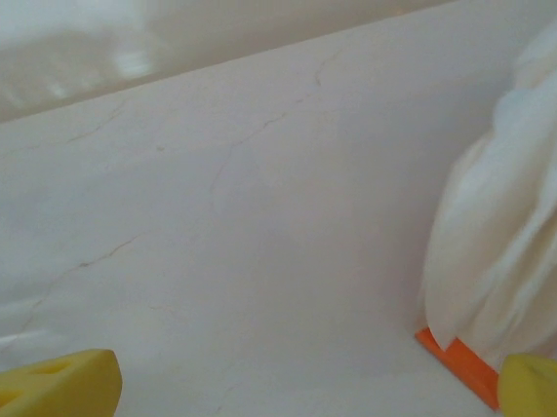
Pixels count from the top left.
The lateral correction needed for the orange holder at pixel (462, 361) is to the right.
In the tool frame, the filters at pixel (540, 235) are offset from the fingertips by 9.7 cm to the right, 0.0 cm up and 7.4 cm forward.
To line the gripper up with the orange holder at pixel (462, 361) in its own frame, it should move 8.0 cm to the right and 7.4 cm down.
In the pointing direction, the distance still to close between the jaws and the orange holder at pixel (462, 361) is 7.7 cm.
